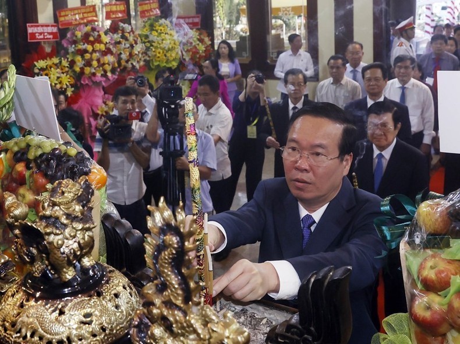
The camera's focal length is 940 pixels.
Query: Width of the plastic-wrapped red apple at pixel (430, 313) please. Give it in m. No need to be exact.
Result: 0.1
Query: Which is the closer of the two, the plastic-wrapped red apple at pixel (430, 313) or the man's eyeglasses at pixel (310, 155)?
Result: plastic-wrapped red apple
Query: Find the distance between the green ribbon bow at pixel (400, 221) and the camera. Give it in m. No need to be exact.
Result: 2.0
